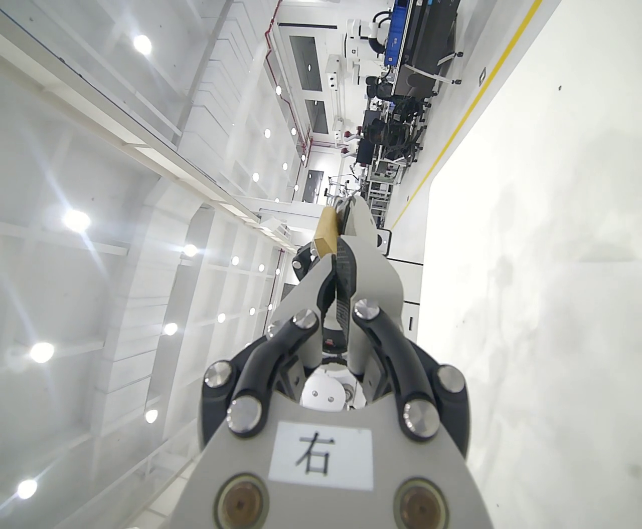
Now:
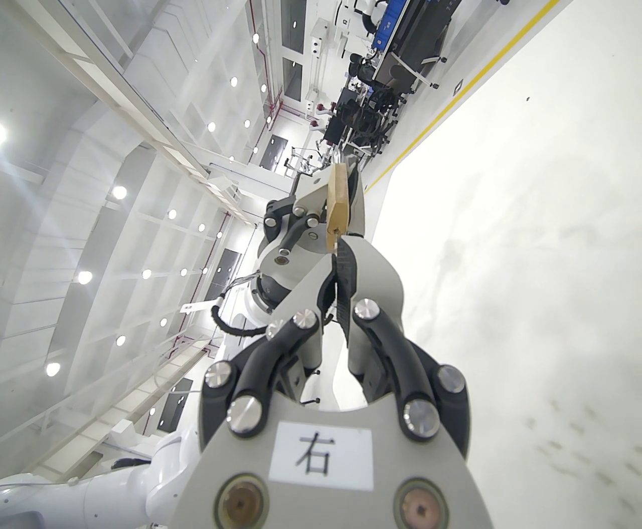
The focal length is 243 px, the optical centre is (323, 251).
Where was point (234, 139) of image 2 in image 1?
[277, 182]
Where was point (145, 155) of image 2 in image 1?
[206, 214]
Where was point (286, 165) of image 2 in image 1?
[326, 195]
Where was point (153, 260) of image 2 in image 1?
[225, 304]
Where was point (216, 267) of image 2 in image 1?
[279, 301]
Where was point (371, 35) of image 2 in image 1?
[381, 55]
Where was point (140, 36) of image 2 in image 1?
[184, 115]
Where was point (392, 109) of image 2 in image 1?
[418, 116]
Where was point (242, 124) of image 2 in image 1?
[280, 168]
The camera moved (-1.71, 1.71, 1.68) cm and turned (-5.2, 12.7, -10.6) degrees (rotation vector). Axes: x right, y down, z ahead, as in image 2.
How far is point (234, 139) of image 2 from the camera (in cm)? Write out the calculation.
In image 1: (277, 182)
Lens distortion: small
With the camera's turn undone = (277, 182) rotated by (5.2, -12.7, 10.6) degrees = (233, 139)
Shift in x = 233 − 234 = -1 px, too small to triangulate
Depth by eye ≈ 545.0 cm
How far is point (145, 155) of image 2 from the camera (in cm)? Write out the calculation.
In image 1: (206, 214)
Lens distortion: too large to triangulate
Depth by eye ≈ 356.5 cm
